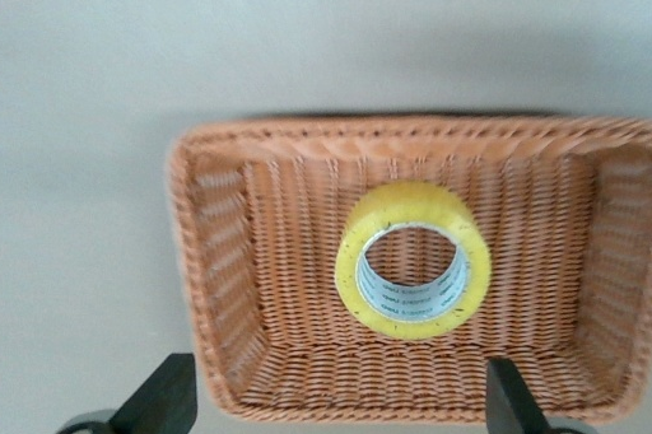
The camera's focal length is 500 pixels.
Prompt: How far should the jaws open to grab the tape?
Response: ~0.112 m

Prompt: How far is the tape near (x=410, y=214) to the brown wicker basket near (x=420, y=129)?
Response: ~0.064 m

